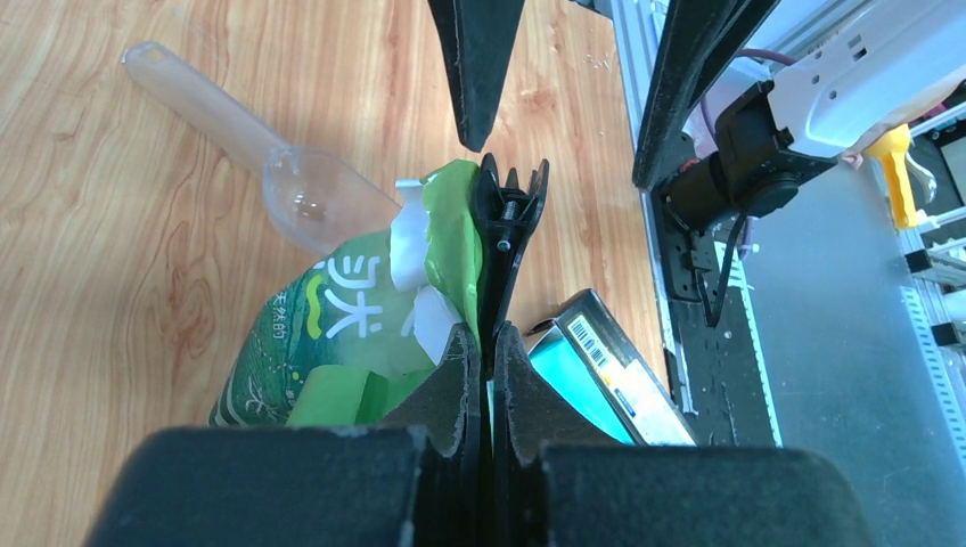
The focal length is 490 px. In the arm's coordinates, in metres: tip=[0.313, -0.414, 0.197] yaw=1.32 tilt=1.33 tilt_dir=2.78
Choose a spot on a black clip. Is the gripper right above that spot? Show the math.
Black clip: at (508, 207)
Spot straight below the gripper: (367, 415)
Offset right in the image ≈ 0.005 m
Offset up in the image ≈ 0.044 m
Image right, in the arm's axes = (cos(yaw), sin(yaw)) = (cos(1.32), sin(1.32)) = (0.248, 0.969)
Image up, in the arm's axes = (-sin(yaw), cos(yaw)) = (-0.969, 0.248)
Move = offset right * image right + offset up * image up = 0.005 * (0.248, 0.969) + 0.044 * (-0.969, 0.248) = (-0.041, 0.016) m
New position = tip + move = (0.313, -0.414) + (-0.041, 0.016) = (0.272, -0.398) m
Length of the move = sqrt((-0.041)^2 + 0.016^2) = 0.044 m
Lined up (within 0.02 m)? 0.044 >= 0.02, so no
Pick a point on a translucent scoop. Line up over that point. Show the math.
Translucent scoop: at (327, 205)
Spot straight below the gripper: (367, 415)
Offset right in the image ≈ -0.043 m
Offset up in the image ≈ 0.130 m
Image right, in the arm's axes = (cos(yaw), sin(yaw)) = (cos(1.32), sin(1.32)) = (0.248, 0.969)
Image up, in the arm's axes = (-sin(yaw), cos(yaw)) = (-0.969, 0.248)
Move = offset right * image right + offset up * image up = -0.043 * (0.248, 0.969) + 0.130 * (-0.969, 0.248) = (-0.137, -0.009) m
New position = tip + move = (0.313, -0.414) + (-0.137, -0.009) = (0.176, -0.423) m
Length of the move = sqrt((-0.137)^2 + (-0.009)^2) = 0.137 m
Lined up before the move (within 0.02 m)? 0.137 >= 0.02, so no
